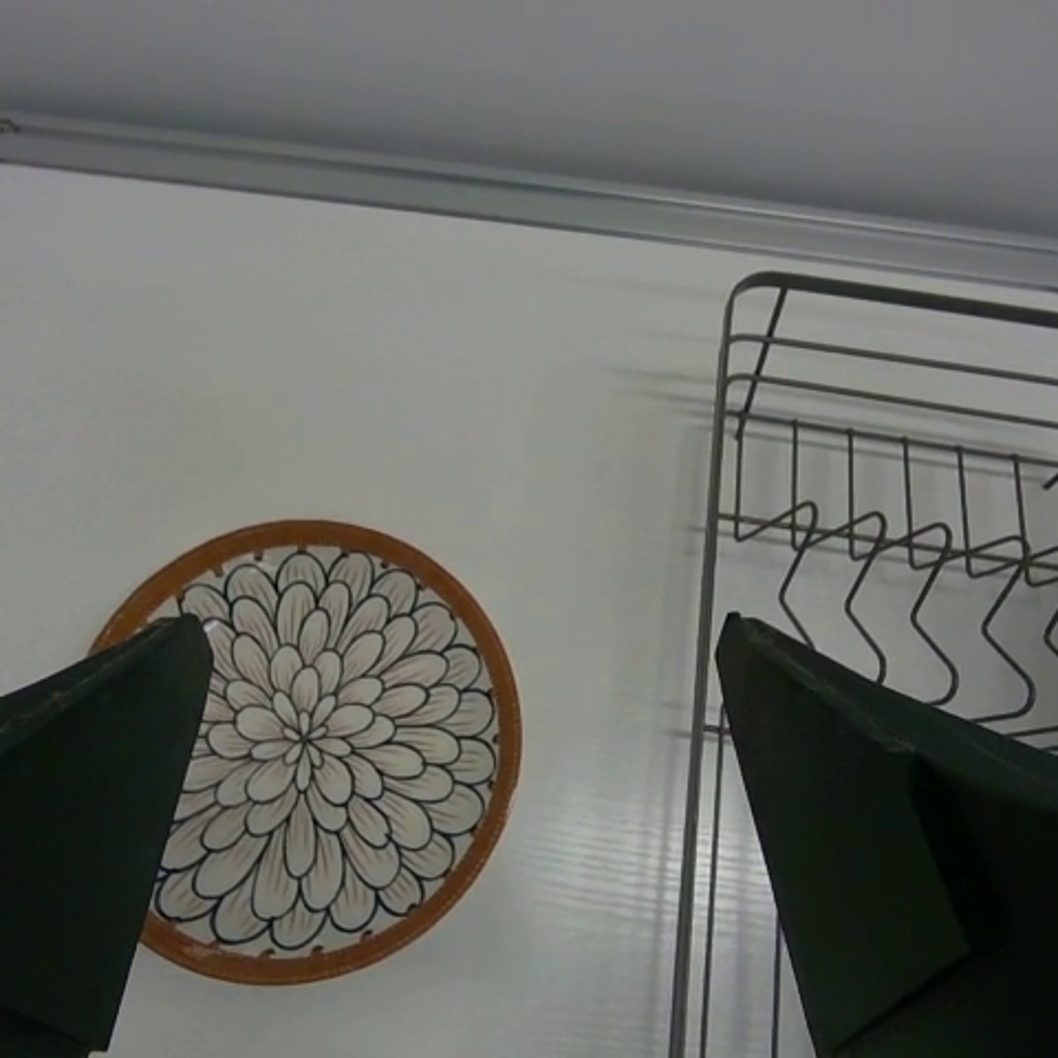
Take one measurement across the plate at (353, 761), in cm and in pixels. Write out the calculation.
True size ≈ 20.4 cm
Edge pixels: (279, 524), (356, 969)
Size in pixels = √((356 − 279)² + (969 − 524)²) = 452 px
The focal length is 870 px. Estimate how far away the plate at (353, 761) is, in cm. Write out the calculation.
Depth = focal length × true size ÷ size in pixels = 870 × 20.4 ÷ 452 = 39.3 cm
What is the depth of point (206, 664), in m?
0.15
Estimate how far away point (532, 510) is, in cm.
46.5
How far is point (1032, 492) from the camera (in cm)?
47.8
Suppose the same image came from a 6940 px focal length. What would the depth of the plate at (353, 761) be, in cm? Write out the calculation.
Depth = focal length × true size ÷ size in pixels = 6940 × 20.4 ÷ 452 = 313.2 cm
